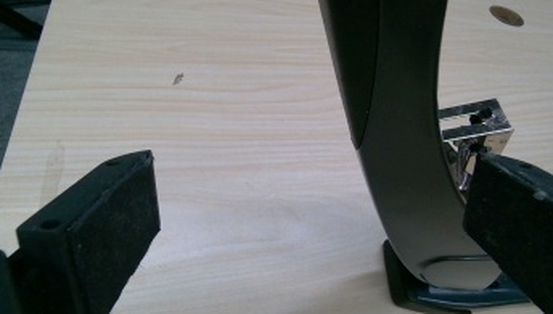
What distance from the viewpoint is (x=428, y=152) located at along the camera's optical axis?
0.316 ft

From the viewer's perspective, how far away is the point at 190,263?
0.210 metres

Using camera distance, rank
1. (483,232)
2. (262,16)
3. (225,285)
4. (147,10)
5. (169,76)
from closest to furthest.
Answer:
(483,232) < (225,285) < (169,76) < (147,10) < (262,16)

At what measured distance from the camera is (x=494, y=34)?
0.440 meters

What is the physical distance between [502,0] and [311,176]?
459 millimetres

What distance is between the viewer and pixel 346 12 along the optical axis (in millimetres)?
66

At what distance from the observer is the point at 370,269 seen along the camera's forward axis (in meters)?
0.224

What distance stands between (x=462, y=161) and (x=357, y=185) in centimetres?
15.6

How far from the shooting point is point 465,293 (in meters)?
0.212

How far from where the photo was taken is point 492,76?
15.02 inches

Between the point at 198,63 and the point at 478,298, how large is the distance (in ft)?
0.924

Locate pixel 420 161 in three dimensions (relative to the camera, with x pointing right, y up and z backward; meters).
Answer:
(0.042, -0.001, -0.100)

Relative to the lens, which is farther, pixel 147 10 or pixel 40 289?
pixel 147 10

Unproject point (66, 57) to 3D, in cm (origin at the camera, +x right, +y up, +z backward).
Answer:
(-17.3, 8.2, -29.5)

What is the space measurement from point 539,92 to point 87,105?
17.73 inches

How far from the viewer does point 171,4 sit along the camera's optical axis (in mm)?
363

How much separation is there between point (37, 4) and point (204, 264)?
144.3 cm

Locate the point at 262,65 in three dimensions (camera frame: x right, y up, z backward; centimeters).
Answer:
(-1.2, 8.5, -32.9)

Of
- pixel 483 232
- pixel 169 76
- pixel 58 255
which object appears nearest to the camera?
pixel 58 255

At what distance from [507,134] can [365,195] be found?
0.157m

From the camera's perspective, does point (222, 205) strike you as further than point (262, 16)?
No

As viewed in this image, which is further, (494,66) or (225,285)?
(494,66)

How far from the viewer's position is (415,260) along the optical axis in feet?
0.520
